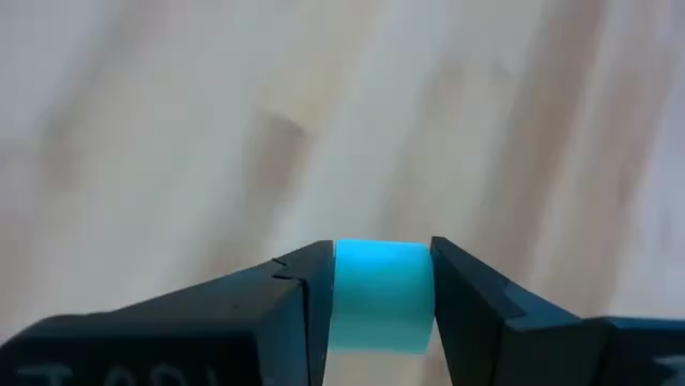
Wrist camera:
* **proximity winner the light cyan block at pixel 381,294 vs the point at 285,17:** light cyan block at pixel 381,294
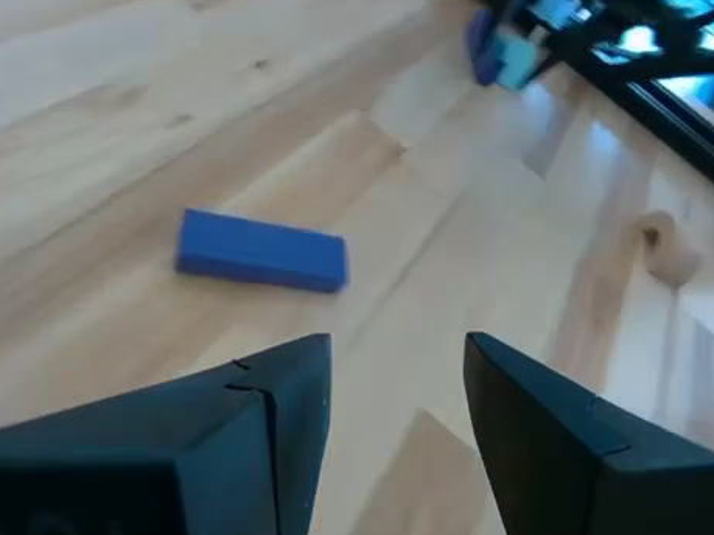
* **proximity winner the blue block at pixel 262,249 vs the held blocks at pixel 503,55:** blue block
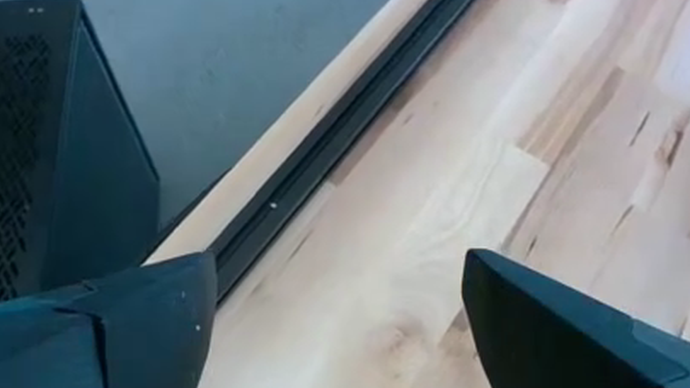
* **proximity winner the point at 517,268 vs the point at 280,123:** point at 517,268
